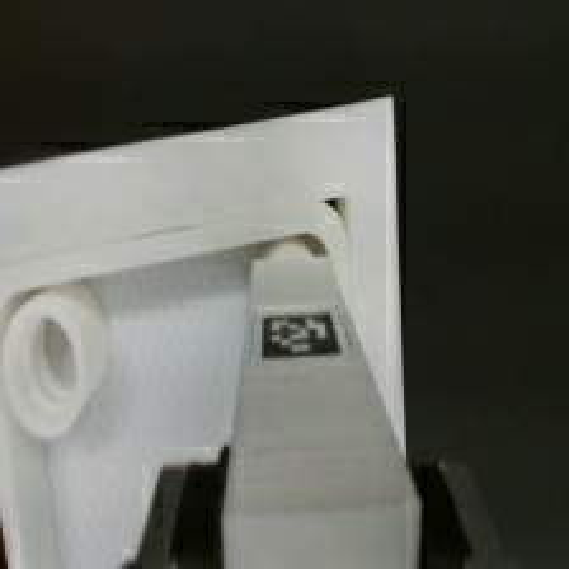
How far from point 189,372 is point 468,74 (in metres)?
0.15

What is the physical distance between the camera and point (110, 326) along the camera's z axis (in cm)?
18.9

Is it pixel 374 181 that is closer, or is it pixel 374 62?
pixel 374 181

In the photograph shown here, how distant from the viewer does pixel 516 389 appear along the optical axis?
0.677 ft

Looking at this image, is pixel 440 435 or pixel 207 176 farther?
pixel 440 435

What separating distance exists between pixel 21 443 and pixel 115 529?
1.94 inches

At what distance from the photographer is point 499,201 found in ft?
0.64

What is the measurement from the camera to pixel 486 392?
0.674 ft

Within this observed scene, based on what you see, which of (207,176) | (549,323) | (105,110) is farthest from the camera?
(549,323)

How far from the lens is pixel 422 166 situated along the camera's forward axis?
0.19 meters

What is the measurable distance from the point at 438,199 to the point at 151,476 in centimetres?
15.9

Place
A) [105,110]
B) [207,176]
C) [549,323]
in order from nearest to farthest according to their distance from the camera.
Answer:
[207,176], [105,110], [549,323]

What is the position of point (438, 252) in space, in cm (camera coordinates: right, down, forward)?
(7.3, -0.8, 19.7)

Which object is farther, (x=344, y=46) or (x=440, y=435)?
(x=440, y=435)

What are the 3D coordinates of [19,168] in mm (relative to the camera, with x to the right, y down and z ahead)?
(-104, -24, 155)

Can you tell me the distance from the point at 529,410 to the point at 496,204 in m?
0.06

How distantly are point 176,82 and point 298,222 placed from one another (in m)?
0.07

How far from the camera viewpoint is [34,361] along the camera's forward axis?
0.569 feet

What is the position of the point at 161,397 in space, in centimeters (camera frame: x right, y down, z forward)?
(-6.1, 3.2, 19.4)

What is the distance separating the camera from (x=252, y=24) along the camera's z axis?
0.594 feet

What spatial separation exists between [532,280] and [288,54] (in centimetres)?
13.6

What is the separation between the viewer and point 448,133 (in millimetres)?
191

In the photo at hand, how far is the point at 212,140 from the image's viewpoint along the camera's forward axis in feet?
0.52
